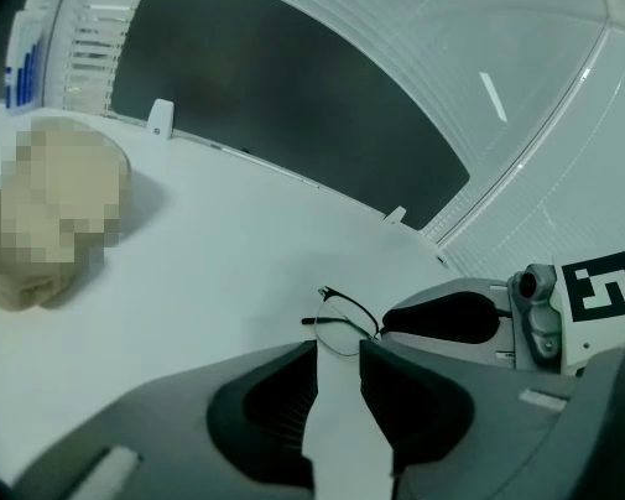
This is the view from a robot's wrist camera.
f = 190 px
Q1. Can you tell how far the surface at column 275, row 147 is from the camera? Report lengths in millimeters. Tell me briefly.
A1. Roughly 309 mm.

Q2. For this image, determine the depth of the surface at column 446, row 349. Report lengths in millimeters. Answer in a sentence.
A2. It's roughly 98 mm from the lens.

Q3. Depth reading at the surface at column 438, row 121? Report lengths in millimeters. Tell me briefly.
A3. Close to 340 mm.

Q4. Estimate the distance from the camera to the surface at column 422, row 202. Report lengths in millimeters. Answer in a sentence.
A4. The depth is 465 mm.

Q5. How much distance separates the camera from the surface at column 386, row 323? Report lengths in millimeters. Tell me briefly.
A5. About 143 mm.

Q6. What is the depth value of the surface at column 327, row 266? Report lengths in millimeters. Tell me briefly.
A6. About 220 mm.

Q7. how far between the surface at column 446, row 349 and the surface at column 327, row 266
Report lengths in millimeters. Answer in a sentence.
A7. It comes to 149 mm.

